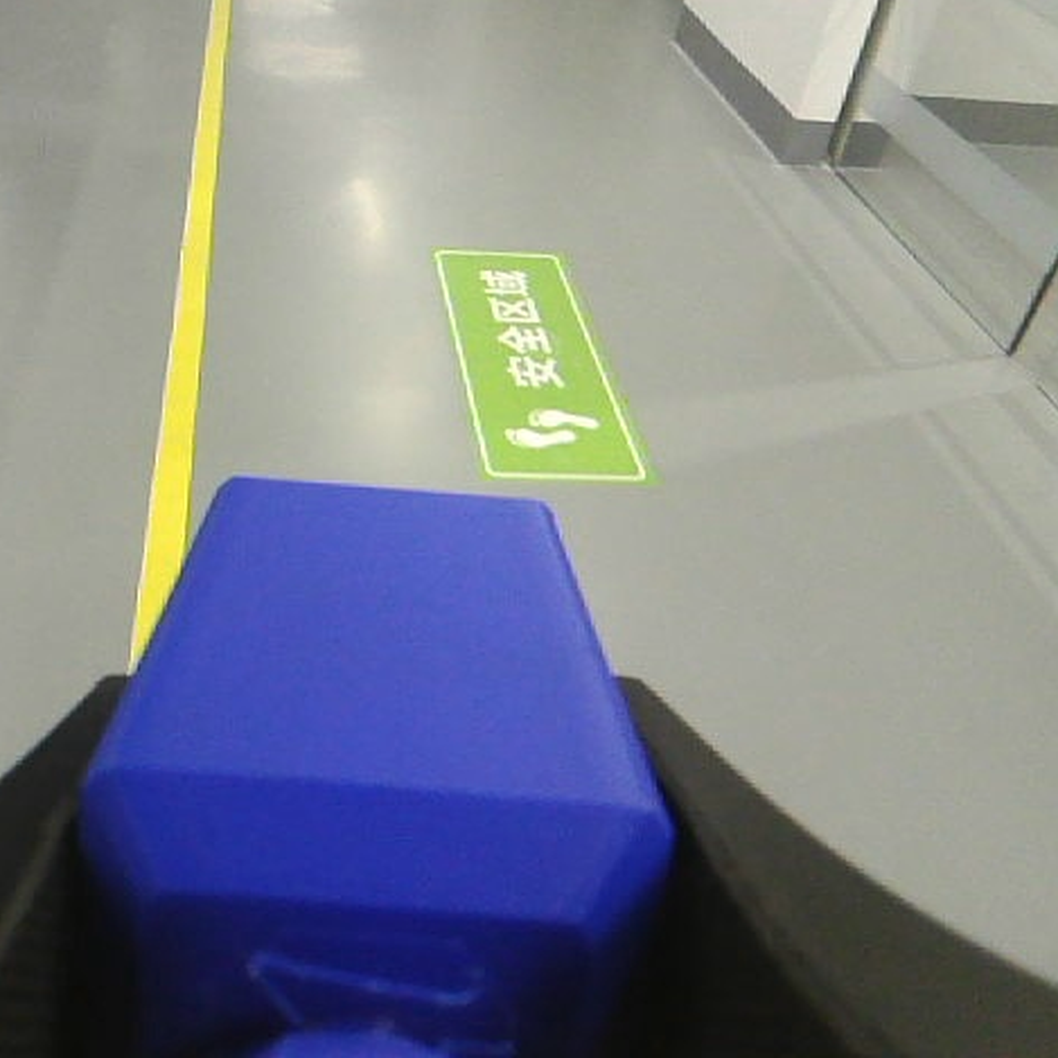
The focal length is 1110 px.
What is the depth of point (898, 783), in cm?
137.5
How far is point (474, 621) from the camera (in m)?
0.118
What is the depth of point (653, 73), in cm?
342.4
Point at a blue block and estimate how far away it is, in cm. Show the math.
Location: (377, 723)
Opposite edges: (91, 766), (650, 766)
Size in pixels = 650 − 91 = 559 px
Actual size ≈ 4.7 cm
Distance from the camera = focal length × actual size / size in pixels = 1110 × 4.7 / 559 = 9.3 cm
